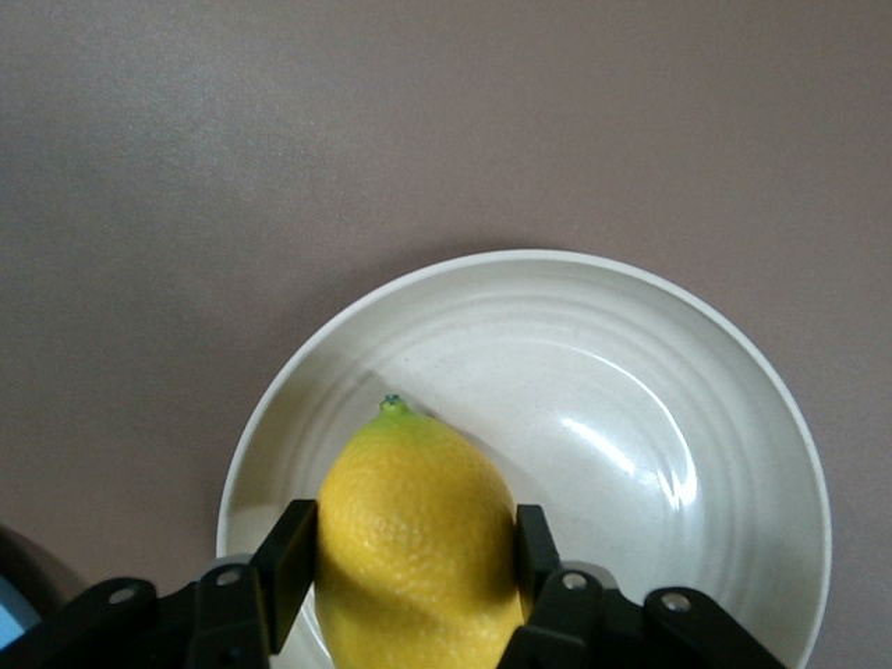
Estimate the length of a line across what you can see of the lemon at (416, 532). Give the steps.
Actual span: about 5.3 cm
Endpoints: (318, 532), (513, 532)
Apparent span = 513 - 318 = 195 px
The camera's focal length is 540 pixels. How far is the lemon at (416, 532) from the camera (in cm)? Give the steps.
Depth = focal length * actual span / apparent span = 540 * 5.3 / 195 = 14.7 cm
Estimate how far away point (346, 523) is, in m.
0.140
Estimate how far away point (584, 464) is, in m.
0.190
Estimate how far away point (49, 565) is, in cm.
19.3
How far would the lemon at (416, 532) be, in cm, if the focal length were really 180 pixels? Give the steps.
Depth = focal length * actual span / apparent span = 180 * 5.3 / 195 = 4.9 cm
